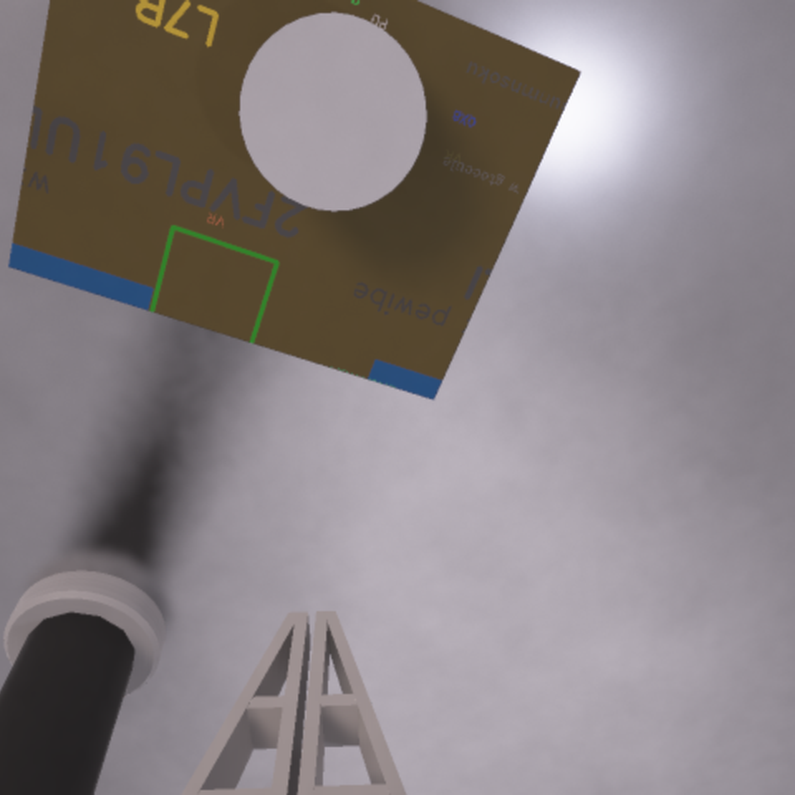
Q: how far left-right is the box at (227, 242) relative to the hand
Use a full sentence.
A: The lateral offset of the box from the gripper fingertips is 1.8 inches to the left.
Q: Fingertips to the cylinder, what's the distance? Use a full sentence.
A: The distance from the fingertips to the cylinder is 6.7 inches.
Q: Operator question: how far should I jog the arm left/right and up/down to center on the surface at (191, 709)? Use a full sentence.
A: For a straight-on approach to the surface at (191, 709), shift the end effector 4.5 inches to the left and 13.1 inches down.
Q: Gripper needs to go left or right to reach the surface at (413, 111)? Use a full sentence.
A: For alignment with the surface at (413, 111), the direction of travel is right.
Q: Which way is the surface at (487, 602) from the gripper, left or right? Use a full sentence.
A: The side of the gripper that the surface at (487, 602) is on is the right.
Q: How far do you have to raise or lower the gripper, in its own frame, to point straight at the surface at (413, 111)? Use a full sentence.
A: The up/down move of the end effector in its own frame that lines it up with the surface at (413, 111) is 2.0 inches up.
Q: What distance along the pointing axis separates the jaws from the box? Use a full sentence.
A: Along the tool axis, the box sits beyond the tool tip by 8.0 inches.
